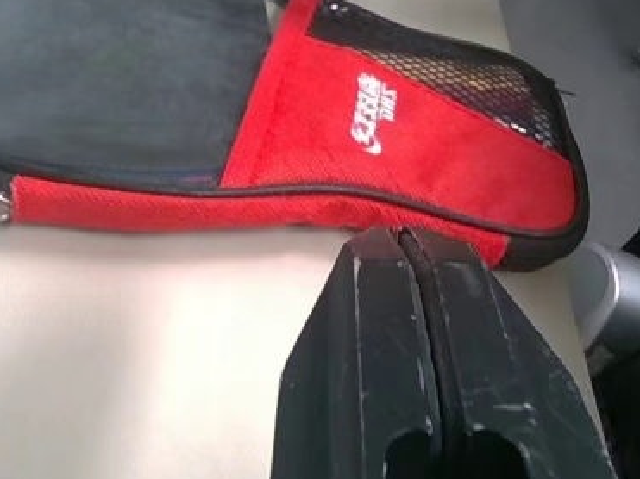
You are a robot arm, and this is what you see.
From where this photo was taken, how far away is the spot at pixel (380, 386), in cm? 6.3 centimeters.
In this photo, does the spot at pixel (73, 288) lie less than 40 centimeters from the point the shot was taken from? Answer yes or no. Yes.
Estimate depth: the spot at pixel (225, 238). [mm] 204 millimeters.
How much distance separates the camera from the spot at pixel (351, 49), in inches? 9.7 inches.
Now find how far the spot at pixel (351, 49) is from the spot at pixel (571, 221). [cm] 10.0 centimeters.
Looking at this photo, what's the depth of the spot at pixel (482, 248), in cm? 21.2 centimeters.
